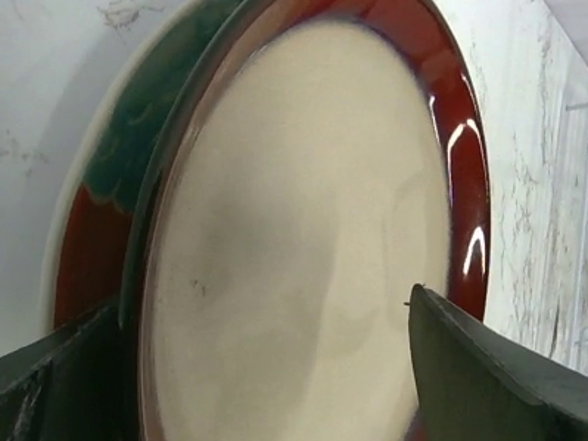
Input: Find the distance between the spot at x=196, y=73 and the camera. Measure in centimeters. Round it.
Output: 12 cm
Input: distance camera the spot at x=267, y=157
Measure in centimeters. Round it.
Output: 19 cm
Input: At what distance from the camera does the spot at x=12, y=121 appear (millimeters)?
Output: 143 mm
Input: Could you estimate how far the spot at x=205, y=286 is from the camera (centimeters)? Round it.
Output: 17 cm
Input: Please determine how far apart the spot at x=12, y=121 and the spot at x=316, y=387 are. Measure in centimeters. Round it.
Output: 13 cm
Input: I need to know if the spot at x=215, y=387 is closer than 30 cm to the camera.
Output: Yep
